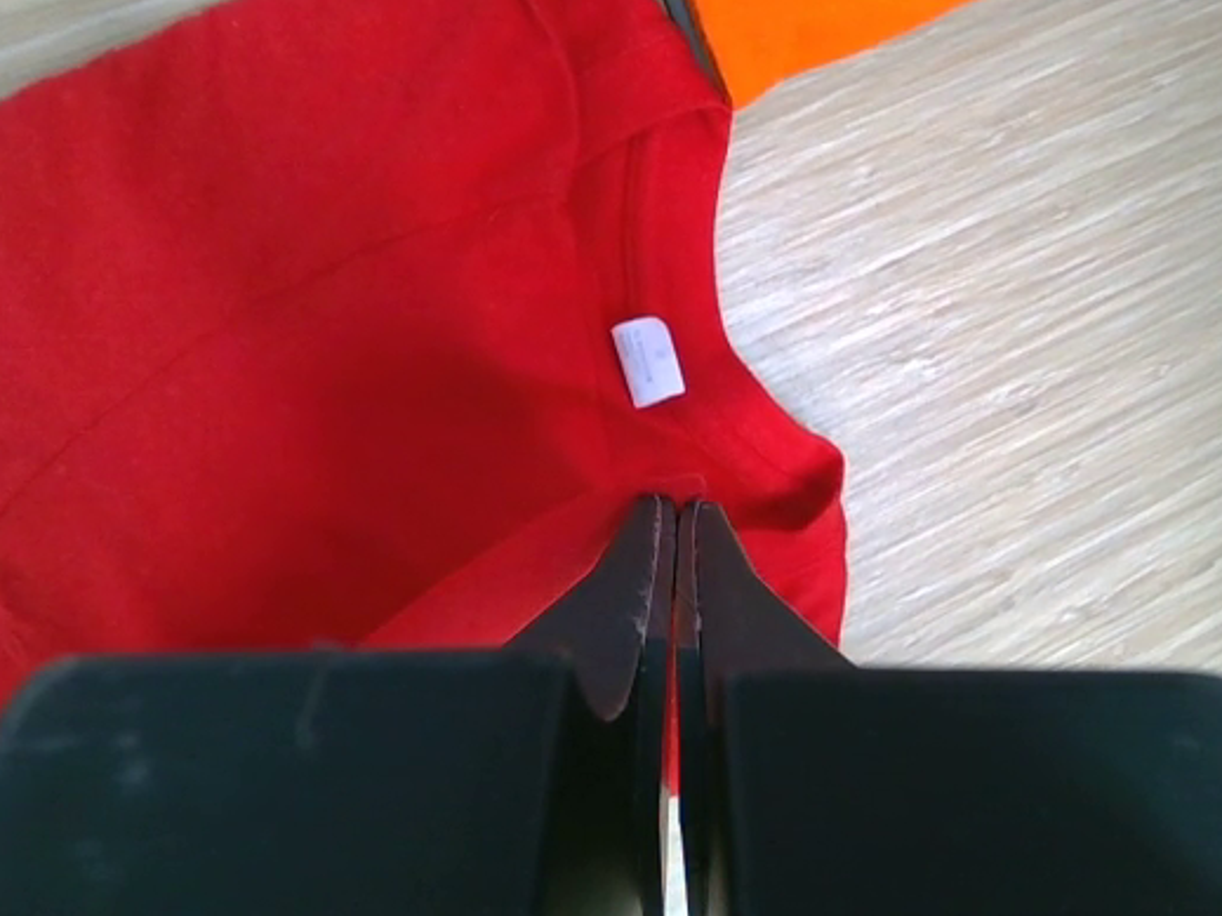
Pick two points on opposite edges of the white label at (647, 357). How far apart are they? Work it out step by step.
Real size ≈ 2.7 cm
Endpoints: (636, 319), (661, 402)
Apparent size = √((661 − 636)² + (402 − 319)²) = 87 px
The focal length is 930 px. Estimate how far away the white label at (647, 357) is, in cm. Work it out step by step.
Distance = focal length × real size / apparent size = 930 × 2.7 / 87 = 28.9 cm
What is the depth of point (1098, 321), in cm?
33.6
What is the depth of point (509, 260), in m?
0.269
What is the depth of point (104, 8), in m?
0.236
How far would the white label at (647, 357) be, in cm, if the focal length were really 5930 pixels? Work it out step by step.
Distance = focal length × real size / apparent size = 5930 × 2.7 / 87 = 184.0 cm
